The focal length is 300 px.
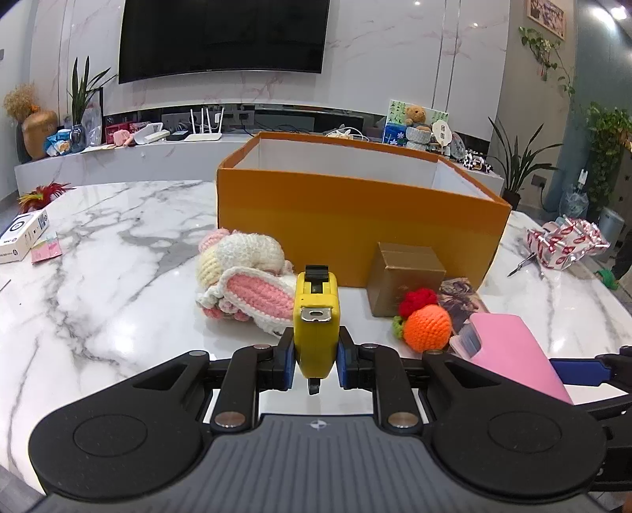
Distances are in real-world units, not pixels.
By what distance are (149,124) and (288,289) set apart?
183.9 cm

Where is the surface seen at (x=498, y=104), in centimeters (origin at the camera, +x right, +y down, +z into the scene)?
(121.0, -107.1, 149.3)

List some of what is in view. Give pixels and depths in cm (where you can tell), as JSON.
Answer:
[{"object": "white carton", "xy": [23, 236]}, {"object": "crocheted white-and-pink bunny", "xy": [245, 276], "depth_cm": 20.1}, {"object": "yellow tape measure", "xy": [316, 323], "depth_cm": 11.7}, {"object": "gold cube box", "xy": [402, 282], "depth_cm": 25.1}, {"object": "red ball", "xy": [418, 300], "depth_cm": 23.1}, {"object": "orange crocheted ball", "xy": [428, 329], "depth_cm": 21.9}]

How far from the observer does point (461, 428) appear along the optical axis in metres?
0.053

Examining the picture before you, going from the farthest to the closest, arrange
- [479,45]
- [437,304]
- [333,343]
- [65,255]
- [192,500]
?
[479,45]
[65,255]
[437,304]
[333,343]
[192,500]

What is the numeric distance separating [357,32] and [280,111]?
0.672 meters

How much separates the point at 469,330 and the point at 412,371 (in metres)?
0.099

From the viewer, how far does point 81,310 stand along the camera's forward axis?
22.6 centimetres

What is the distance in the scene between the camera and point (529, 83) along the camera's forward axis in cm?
137.7

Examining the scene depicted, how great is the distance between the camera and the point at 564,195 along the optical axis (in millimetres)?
1774

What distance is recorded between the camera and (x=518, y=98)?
4.750ft

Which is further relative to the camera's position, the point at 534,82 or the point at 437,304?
the point at 534,82

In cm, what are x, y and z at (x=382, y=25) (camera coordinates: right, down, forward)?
(36.9, -136.8, 124.7)

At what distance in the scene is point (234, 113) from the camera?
58.48 inches

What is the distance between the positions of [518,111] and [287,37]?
1600 millimetres

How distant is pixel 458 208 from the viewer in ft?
0.848

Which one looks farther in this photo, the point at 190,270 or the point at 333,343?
the point at 190,270

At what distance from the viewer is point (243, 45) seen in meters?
1.208
